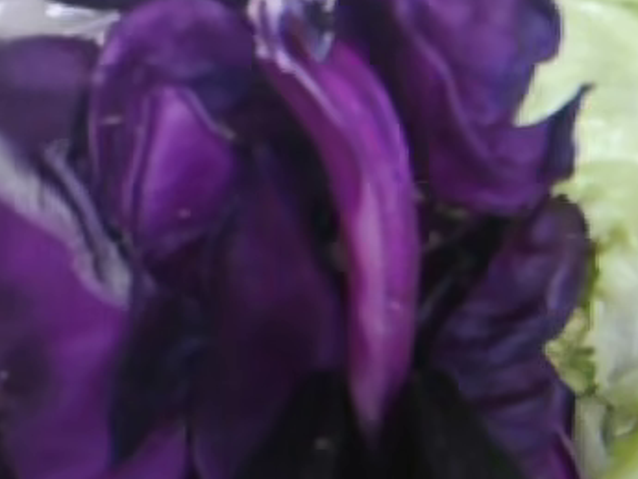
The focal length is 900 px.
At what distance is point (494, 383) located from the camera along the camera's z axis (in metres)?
0.135

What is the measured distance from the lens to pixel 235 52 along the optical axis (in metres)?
0.121

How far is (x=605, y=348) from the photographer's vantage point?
0.462 feet

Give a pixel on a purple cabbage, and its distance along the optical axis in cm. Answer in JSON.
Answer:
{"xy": [335, 182], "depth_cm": 10.7}

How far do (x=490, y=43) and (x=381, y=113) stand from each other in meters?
0.015

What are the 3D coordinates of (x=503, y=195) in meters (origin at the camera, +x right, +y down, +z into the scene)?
(0.023, -0.006, 0.112)

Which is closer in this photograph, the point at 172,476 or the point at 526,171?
the point at 526,171

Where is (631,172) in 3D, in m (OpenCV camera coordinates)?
(0.044, -0.009, 0.126)

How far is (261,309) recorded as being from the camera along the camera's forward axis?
123 millimetres

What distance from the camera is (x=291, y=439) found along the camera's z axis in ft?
0.319

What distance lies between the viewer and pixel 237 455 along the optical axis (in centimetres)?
13.0

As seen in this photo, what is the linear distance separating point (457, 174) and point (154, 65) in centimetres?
4.2

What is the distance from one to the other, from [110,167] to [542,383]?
0.071 metres

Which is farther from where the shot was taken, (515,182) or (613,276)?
(613,276)

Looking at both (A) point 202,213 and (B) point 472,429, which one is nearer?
(B) point 472,429

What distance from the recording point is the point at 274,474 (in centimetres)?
9.0

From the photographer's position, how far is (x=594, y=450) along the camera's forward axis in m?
0.150

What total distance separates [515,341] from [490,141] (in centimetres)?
3.8
